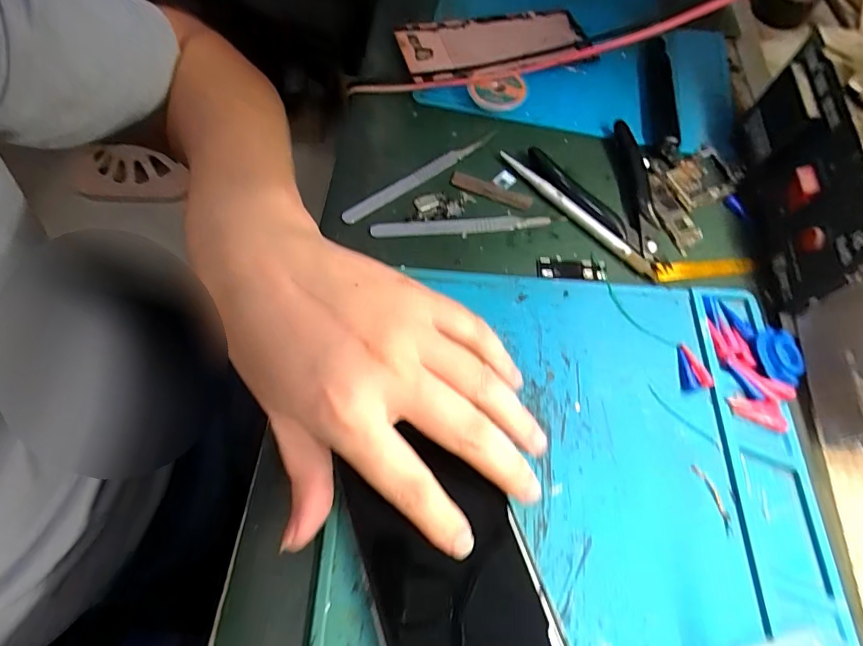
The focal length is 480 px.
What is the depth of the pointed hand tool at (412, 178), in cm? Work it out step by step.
Opposite edges: (342, 221), (495, 134)
Actual span across the view ≈ 11.8 cm
Span in pixels = √((495 − 342)² + (221 − 134)²) = 176 px
Distance from the camera = focal length × actual span ÷ span in pixels = 480 × 11.8 ÷ 176 = 32.2 cm
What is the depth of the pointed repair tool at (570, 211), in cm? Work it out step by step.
Opposite edges: (499, 154), (654, 276)
Actual span across the view ≈ 13.1 cm
Span in pixels = √((654 − 499)² + (276 − 154)²) = 197 px
Distance from the camera = focal length × actual span ÷ span in pixels = 480 × 13.1 ÷ 197 = 31.9 cm
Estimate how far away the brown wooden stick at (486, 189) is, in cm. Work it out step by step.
Opposite edges: (451, 177), (531, 205)
Actual span across the view ≈ 5.8 cm
Span in pixels = √((531 − 451)² + (205 − 177)²) = 85 px
Distance from the camera = focal length × actual span ÷ span in pixels = 480 × 5.8 ÷ 85 = 32.8 cm
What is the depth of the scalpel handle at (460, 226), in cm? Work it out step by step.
Opposite edges: (369, 232), (552, 221)
Actual span across the view ≈ 12.0 cm
Span in pixels = √((552 − 369)² + (232 − 221)²) = 183 px
Distance from the camera = focal length × actual span ÷ span in pixels = 480 × 12.0 ÷ 183 = 31.5 cm
